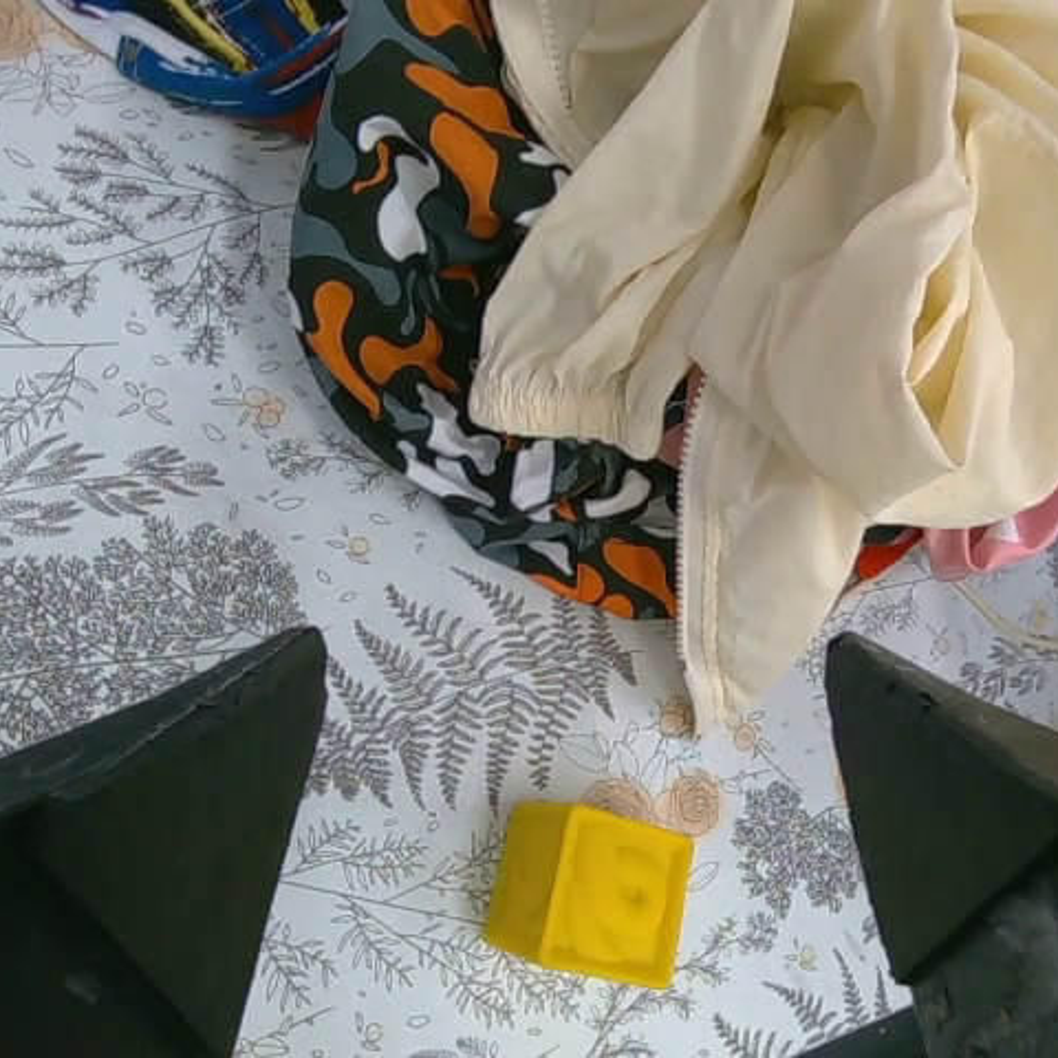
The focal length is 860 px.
Compare the cream jacket with the desk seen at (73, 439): which one is closer to the camera? the cream jacket
Does the yellow block have a width larger than 100 millimetres? no
Find the real distance, not the image one, between the yellow block seen at (587, 887) and the desk. In millimetres, please. No need to be exact. Write numbers in words. two hundred forty-three millimetres
Can you tell how far the camouflage cloth is from the camera, in millimetres? No need to be exact. Write numbers in words. three hundred six millimetres
